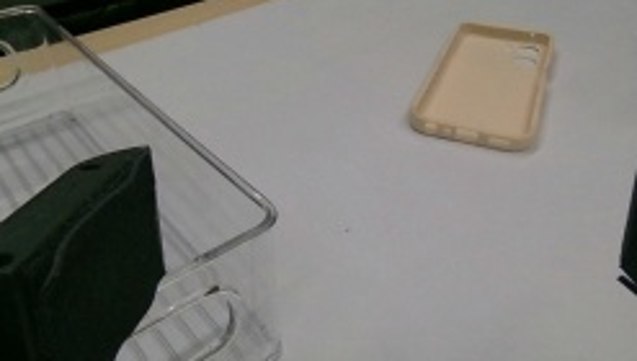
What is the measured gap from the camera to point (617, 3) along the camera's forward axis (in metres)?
0.530

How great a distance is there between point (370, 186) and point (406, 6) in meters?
0.283

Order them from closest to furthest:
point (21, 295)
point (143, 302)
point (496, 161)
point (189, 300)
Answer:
1. point (21, 295)
2. point (143, 302)
3. point (189, 300)
4. point (496, 161)

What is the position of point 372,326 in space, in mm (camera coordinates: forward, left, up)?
(238, -23, -62)

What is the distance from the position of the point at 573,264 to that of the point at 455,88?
17.7 cm

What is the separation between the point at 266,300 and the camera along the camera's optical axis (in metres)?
0.203

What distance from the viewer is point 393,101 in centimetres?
38.8

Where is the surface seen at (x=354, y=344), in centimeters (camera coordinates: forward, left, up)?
(23.1, -1.5, -6.8)

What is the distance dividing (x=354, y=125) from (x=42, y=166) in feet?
0.618

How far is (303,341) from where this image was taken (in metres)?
0.232

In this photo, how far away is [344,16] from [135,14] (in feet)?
5.779

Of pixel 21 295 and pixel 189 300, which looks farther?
pixel 189 300

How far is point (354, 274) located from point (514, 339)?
0.076m

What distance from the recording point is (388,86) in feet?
1.333

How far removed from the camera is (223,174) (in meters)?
0.207

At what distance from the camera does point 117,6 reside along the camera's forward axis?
2100mm

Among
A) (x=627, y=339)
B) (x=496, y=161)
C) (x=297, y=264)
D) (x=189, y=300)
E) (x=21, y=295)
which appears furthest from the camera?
(x=496, y=161)

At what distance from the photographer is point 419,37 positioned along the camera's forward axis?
47.4cm

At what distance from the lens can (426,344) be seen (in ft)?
0.753

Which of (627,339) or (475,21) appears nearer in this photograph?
(627,339)

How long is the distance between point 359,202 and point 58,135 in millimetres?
198

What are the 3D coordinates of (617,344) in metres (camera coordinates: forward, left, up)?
(0.226, -0.126, -0.069)

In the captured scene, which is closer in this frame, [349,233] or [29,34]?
[349,233]
